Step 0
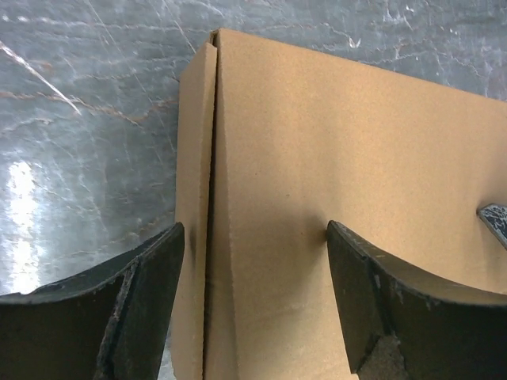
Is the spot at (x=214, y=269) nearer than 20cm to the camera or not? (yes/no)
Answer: Yes.
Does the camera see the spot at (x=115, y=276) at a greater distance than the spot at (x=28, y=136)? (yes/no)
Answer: No.
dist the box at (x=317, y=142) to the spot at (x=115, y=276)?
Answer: Approximately 10.9cm.
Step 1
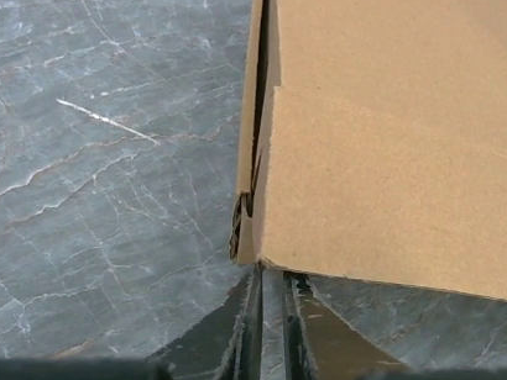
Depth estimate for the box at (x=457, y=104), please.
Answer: Approximately 19.5cm.
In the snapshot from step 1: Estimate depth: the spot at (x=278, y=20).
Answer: Approximately 21.4cm.
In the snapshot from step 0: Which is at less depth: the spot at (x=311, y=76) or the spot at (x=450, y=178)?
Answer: The spot at (x=311, y=76).
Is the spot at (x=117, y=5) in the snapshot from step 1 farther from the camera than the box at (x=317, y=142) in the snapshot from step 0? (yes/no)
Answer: Yes.
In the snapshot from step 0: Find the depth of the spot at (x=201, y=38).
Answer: Approximately 19.4cm.
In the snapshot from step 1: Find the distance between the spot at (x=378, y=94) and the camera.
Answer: Approximately 19.0cm.
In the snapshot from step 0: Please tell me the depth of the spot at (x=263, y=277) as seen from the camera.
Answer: Approximately 13.6cm.
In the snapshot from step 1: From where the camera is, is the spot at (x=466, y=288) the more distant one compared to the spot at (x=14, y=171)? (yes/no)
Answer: No.
